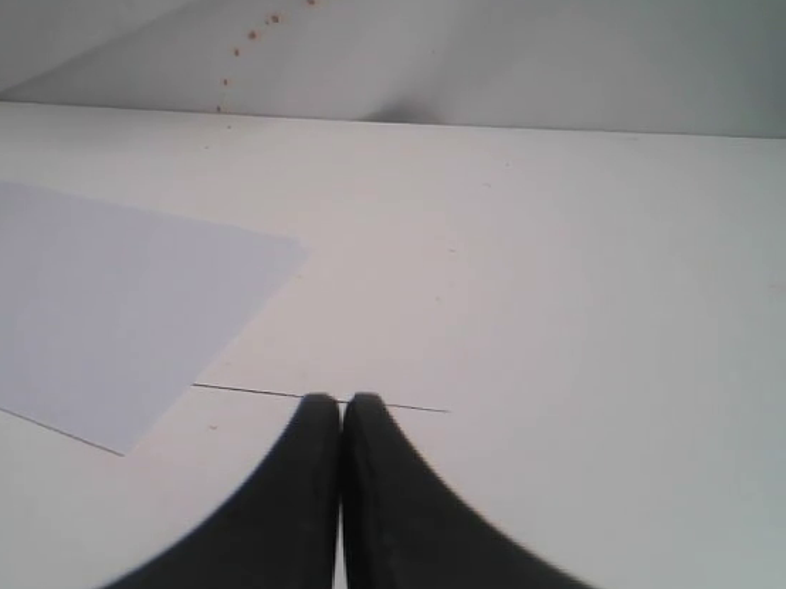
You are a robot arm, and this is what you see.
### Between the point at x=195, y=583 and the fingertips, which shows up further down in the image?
The point at x=195, y=583

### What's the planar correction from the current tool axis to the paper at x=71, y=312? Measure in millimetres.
Left: 161 millimetres / down: 98 millimetres

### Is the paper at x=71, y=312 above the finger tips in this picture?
Yes

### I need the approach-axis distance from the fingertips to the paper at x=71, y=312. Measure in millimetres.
310 millimetres

